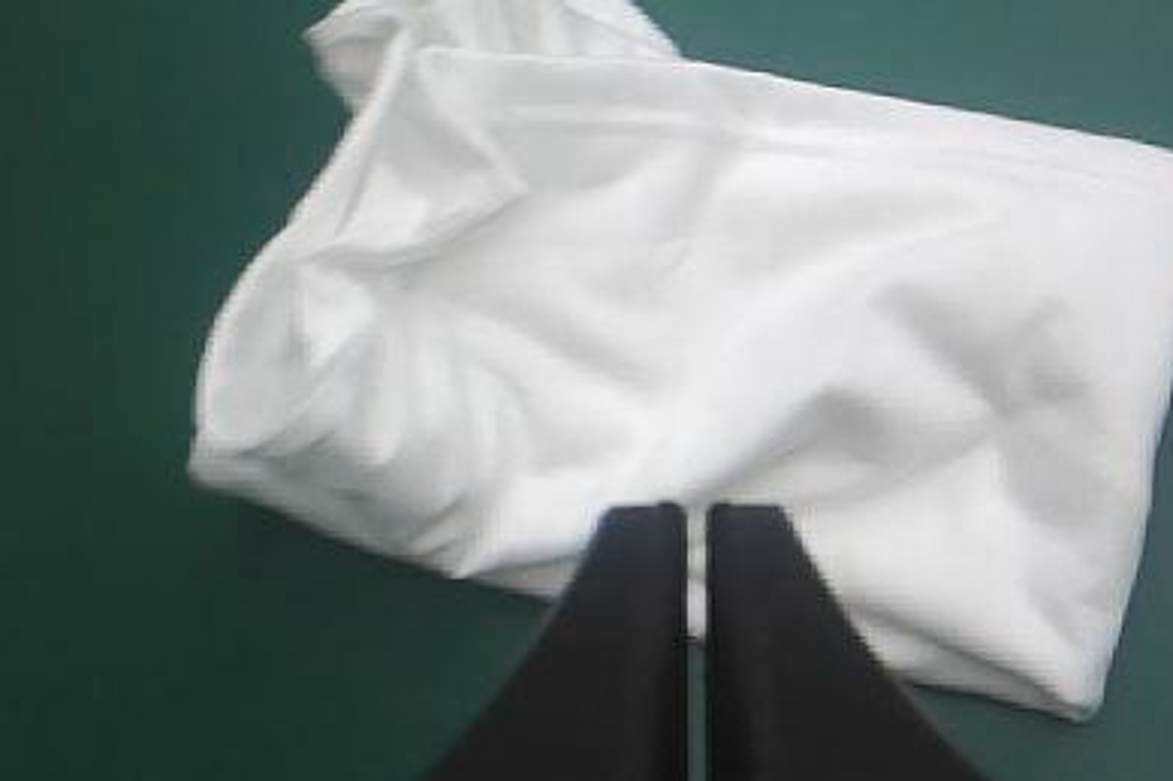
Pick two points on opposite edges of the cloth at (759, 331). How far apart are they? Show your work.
True span ≈ 26.3 cm
Edge pixels: (312, 187), (1153, 459)
Span in pixels = sqrt((1153 - 312)^2 + (459 - 187)^2) = 884 px
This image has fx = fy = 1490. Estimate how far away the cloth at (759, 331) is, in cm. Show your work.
Depth = focal length * true span / span in pixels = 1490 * 26.3 / 884 = 44.3 cm
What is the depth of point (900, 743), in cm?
8.3
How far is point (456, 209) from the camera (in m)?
0.457
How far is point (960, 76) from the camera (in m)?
0.450
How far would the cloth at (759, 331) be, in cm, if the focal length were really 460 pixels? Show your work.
Depth = focal length * true span / span in pixels = 460 * 26.3 / 884 = 13.7 cm
